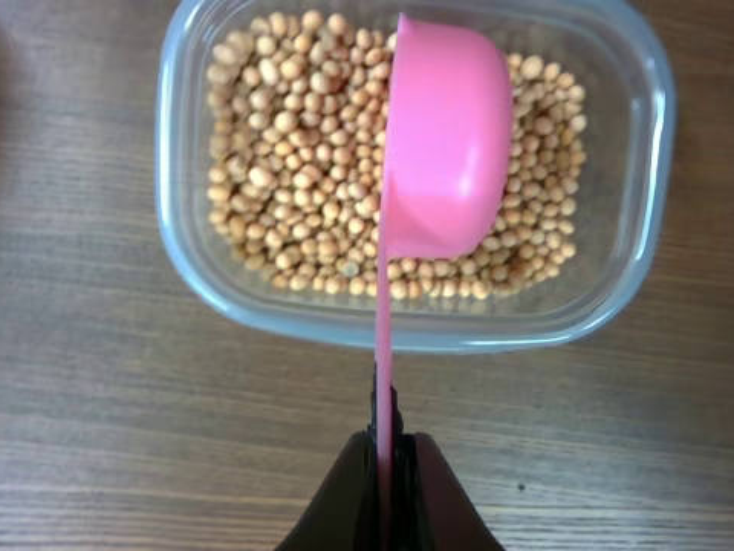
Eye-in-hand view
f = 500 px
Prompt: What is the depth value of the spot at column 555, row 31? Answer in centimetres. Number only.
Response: 16.0

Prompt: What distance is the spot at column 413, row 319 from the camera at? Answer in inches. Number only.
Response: 6.5

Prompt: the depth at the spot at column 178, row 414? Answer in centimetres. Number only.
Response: 23.5

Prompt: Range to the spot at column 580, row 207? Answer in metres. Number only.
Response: 0.189

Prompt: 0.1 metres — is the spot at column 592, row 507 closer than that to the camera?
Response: Nope

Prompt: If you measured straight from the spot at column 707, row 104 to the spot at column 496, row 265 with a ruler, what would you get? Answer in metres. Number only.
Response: 0.139

